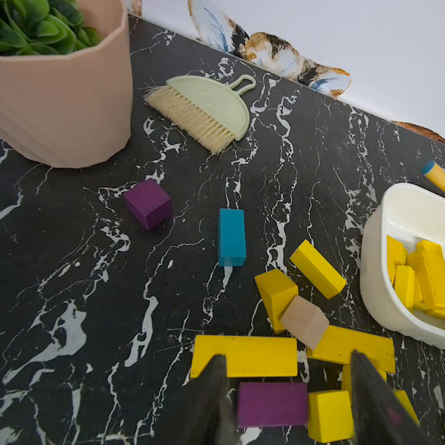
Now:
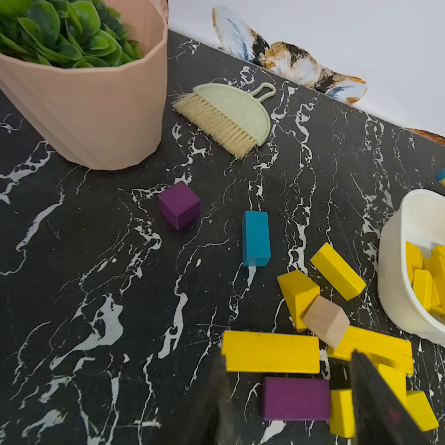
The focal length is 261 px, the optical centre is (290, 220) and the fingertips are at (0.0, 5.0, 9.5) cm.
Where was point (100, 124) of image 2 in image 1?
[54, 118]
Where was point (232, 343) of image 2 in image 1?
[205, 347]
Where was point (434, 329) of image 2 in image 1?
[415, 326]
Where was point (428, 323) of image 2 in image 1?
[409, 321]
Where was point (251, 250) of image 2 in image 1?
[225, 250]
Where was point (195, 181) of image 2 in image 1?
[167, 179]
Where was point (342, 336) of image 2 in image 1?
[321, 337]
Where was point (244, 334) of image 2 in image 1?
[218, 338]
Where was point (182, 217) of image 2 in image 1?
[151, 216]
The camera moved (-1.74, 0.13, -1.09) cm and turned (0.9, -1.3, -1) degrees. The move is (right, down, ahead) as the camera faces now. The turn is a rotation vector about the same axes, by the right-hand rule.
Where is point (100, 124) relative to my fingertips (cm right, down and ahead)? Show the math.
Same point in image 1: (54, 118)
Lens distortion: small
Corrected for the turn = (54, 118) rotated by (-0.9, 1.3, 1) degrees = (68, 121)
Shift in x = 68 - 100 = -32 px
Pixels from centre = 68 - 290 = -222 px
Depth = (focal length × move right - pixels from centre × move ahead) / shift = (261 × (-1.74) - (-222) × (-1.09)) / (-32) = (-454.14 - 241.98) / (-32) = -696.12 / (-32) = 21.8 cm
Right of the camera ≈ -15.9 cm
Down from the camera ≈ -7.5 cm
Offset = (right, down, depth) - fingertips = (-15.9, -7.5, 21.8) - (0.0, 5.0, 9.5) = (-15.9, -12.5, 12.3) cm
If I closed now, would that point be between the fingertips? no
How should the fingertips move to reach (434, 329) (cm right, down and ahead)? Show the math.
Same point in image 1: (415, 326)
Lens distortion: small
Corrected for the turn = (415, 326) rotated by (-0.9, 1.3, 1) degrees = (421, 334)
Shift in x = 421 - 434 = -13 px
Pixels from centre = 421 - 290 = 131 px
Depth = (focal length × move right - pixels from centre × move ahead) / shift = (261 × (-1.74) - 131 × (-1.09)) / (-13) = (-454.14 - (-142.79)) / (-13) = -311.35 / (-13) = 24.0 cm
Right of the camera ≈ 13.3 cm
Down from the camera ≈ 9.4 cm
Offset = (right, down, depth) - fingertips = (13.3, 9.4, 24.0) - (0.0, 5.0, 9.5) = (13.3, 4.4, 14.5) cm
If I closed now, would that point be between the fingertips? no
